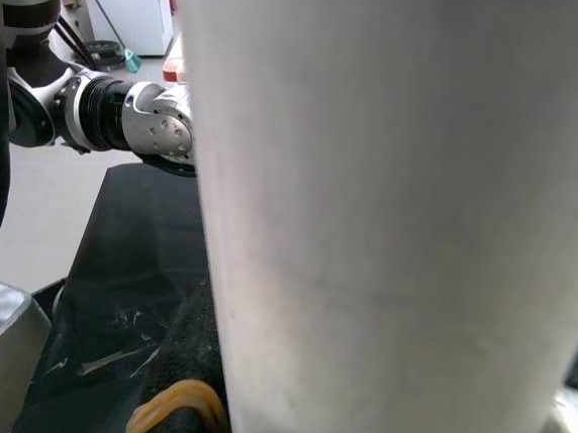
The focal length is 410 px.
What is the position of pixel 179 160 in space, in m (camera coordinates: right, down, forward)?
(-0.089, -0.045, 0.334)

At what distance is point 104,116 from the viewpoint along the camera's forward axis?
1.060 ft

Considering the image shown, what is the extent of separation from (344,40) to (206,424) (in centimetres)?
5.8

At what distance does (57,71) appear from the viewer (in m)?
0.329

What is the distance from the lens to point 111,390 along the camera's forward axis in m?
0.242

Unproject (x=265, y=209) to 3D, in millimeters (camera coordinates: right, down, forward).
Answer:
(-3, -1, 53)

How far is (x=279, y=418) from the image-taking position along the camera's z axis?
65 millimetres

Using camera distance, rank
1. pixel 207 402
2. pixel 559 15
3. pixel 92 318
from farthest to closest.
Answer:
pixel 92 318 → pixel 207 402 → pixel 559 15

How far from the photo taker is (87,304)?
0.967ft

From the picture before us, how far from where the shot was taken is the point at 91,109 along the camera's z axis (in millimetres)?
322

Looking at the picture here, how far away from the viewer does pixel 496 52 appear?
0.128 ft

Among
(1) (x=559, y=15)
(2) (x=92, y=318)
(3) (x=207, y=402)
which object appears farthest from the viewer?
(2) (x=92, y=318)

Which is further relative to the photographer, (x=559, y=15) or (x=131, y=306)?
(x=131, y=306)

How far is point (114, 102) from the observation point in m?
0.320

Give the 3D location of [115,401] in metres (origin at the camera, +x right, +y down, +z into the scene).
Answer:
(-0.099, 0.106, 0.237)

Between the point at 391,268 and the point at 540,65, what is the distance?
27 millimetres

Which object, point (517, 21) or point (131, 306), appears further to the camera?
point (131, 306)

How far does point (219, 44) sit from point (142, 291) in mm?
282

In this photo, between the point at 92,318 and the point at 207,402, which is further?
the point at 92,318

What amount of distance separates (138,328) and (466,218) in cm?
27.0

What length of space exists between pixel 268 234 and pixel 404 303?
0.019 m

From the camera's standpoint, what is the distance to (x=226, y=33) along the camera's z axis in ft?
0.157

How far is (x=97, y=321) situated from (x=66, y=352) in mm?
26
